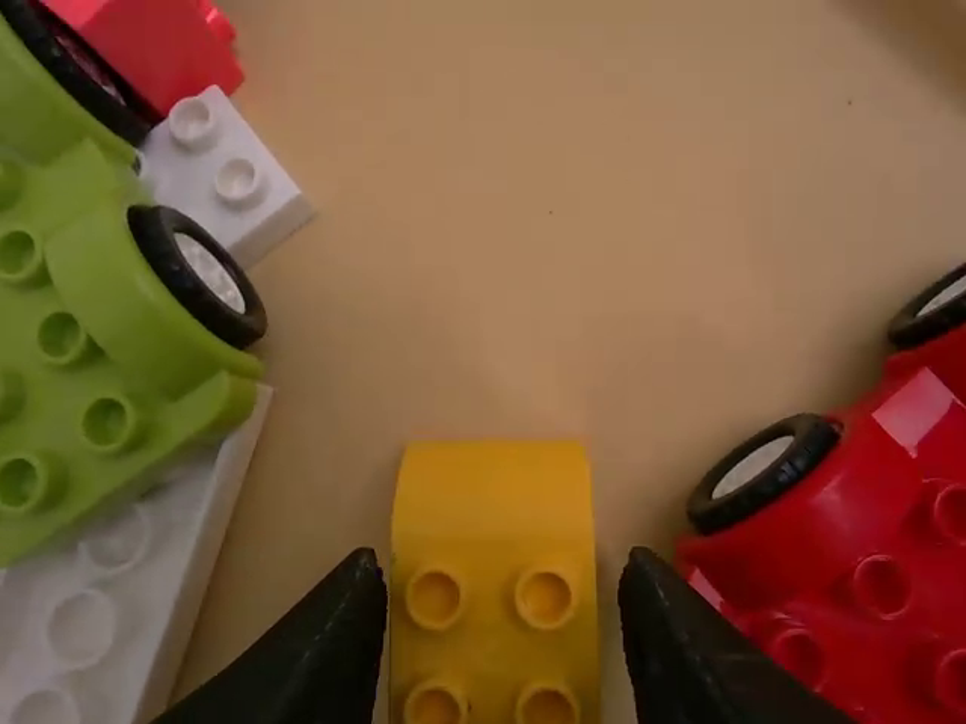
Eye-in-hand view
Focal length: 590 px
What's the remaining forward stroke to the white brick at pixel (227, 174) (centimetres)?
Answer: It's 4.8cm.
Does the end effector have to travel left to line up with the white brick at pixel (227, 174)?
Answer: Yes
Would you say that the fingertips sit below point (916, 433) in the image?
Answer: Yes.
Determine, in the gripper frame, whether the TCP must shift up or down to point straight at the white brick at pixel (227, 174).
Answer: Move the gripper up.
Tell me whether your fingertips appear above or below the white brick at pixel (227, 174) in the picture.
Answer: In the picture, the fingertips are below the white brick at pixel (227, 174).
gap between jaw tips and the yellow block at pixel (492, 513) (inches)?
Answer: Approximately 0.5in.
